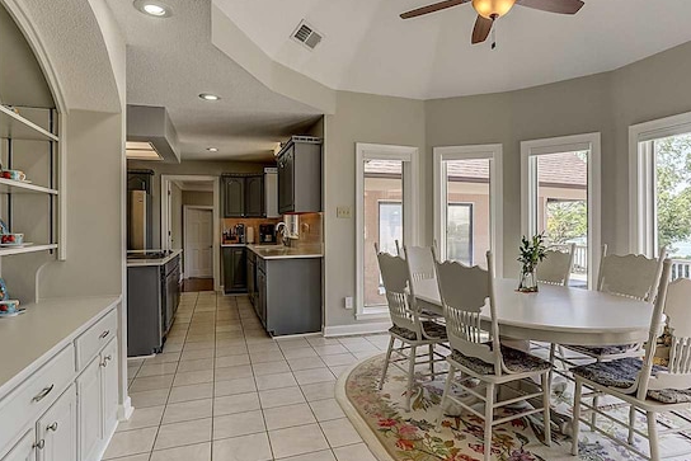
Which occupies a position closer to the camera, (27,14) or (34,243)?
(27,14)

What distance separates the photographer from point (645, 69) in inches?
146

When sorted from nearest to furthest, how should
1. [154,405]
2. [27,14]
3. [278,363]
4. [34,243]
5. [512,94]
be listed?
1. [27,14]
2. [34,243]
3. [154,405]
4. [278,363]
5. [512,94]

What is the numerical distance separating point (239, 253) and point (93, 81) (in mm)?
5468

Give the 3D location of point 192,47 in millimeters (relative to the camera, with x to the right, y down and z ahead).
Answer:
(-1068, -1282, 2948)

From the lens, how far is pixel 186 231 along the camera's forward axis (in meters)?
10.7

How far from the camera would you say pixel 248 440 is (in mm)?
2541

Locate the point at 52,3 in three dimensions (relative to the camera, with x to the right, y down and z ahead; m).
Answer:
(-1.40, -1.09, 2.04)

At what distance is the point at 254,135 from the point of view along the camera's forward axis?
225 inches

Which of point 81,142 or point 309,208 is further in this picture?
point 309,208

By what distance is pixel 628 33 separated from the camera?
359 cm

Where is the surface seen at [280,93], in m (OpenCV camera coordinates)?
(-0.62, -1.30, 3.97)

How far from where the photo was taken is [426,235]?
5032mm

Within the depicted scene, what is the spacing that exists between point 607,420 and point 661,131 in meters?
2.55

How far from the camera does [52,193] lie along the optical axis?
2.56m

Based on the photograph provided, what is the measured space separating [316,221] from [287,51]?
6.82 feet

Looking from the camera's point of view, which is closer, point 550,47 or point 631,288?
point 631,288

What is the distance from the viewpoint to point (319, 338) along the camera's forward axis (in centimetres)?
470

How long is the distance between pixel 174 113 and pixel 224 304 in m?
3.32

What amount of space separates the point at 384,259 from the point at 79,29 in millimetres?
2250

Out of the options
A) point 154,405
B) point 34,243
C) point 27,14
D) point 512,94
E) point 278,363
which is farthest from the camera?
point 512,94

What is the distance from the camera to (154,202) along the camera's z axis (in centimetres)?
760

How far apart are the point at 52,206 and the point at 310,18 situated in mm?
2492
